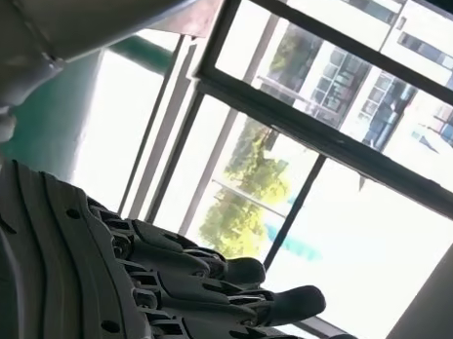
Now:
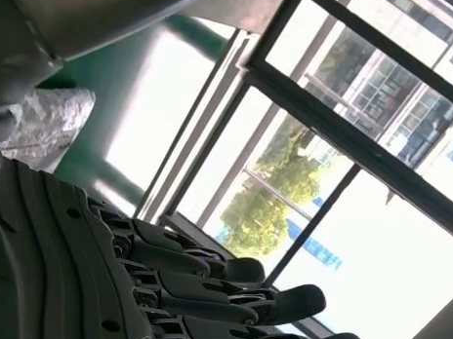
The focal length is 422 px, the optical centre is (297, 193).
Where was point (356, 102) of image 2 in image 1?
[314, 97]
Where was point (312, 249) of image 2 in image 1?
[295, 249]
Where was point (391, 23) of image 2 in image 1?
[333, 14]
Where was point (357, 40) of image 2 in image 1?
[304, 35]
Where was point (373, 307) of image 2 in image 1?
[362, 291]
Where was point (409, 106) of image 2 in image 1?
[365, 92]
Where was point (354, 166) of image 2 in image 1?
[320, 156]
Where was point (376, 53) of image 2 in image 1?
[324, 45]
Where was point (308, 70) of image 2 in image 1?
[260, 71]
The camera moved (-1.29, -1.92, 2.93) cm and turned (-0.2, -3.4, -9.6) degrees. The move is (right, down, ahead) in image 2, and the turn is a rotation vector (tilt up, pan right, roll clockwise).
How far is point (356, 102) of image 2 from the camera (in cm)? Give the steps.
Match in image 1: (314, 97)
Lens distortion: small
With the camera's turn undone = (314, 97) rotated by (0.2, 3.4, 9.6) degrees = (355, 101)
Parallax in x = 355 - 356 = -1 px, too small to triangulate
Depth by eye ~ 244.7 cm
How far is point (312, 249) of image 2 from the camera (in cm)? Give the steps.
Match in image 1: (295, 249)
Lens distortion: small
With the camera's turn undone = (295, 249) rotated by (0.2, 3.4, 9.6) degrees = (311, 249)
Parallax in x = 311 - 312 = -1 px, too small to triangulate
Depth by eye ~ 269.4 cm
